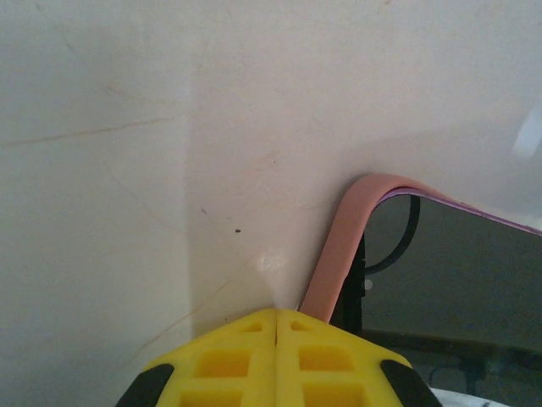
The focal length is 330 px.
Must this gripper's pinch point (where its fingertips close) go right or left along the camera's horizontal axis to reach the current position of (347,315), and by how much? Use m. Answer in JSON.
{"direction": "right", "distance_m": 0.021}

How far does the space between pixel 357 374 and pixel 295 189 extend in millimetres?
45

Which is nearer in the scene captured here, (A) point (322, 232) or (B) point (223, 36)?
(B) point (223, 36)

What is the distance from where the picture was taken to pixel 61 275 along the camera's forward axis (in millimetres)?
62

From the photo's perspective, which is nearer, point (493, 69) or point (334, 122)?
point (334, 122)

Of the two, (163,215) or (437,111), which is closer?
(163,215)

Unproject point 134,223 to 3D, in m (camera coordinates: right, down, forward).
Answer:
(-0.028, 0.004, 0.067)

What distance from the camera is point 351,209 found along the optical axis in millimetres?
90

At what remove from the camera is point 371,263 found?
0.100 m

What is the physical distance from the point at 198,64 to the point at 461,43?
0.090m

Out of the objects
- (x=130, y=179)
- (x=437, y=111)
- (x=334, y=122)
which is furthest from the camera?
(x=437, y=111)

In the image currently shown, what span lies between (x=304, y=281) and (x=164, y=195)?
0.160ft

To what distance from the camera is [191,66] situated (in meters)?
0.065

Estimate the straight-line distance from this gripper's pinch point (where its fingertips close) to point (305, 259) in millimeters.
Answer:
21

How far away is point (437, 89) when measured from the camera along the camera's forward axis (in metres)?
0.107

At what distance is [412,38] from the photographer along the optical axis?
0.311 ft

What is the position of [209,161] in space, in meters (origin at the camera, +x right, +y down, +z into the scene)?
(-0.013, -0.009, 0.072)

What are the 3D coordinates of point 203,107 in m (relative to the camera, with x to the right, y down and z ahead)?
(-0.014, -0.020, 0.068)

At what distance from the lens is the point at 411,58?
0.316 ft

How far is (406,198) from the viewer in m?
0.102

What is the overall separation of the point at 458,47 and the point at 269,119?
75 millimetres

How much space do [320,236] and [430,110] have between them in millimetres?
56

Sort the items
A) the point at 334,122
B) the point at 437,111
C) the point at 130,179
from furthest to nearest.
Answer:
the point at 437,111 → the point at 334,122 → the point at 130,179

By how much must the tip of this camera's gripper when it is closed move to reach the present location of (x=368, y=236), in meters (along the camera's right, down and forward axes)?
(0.027, -0.025, 0.004)

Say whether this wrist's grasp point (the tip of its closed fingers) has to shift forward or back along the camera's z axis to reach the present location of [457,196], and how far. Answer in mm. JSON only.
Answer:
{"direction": "forward", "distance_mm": 37}

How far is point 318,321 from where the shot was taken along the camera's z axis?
3.21 inches
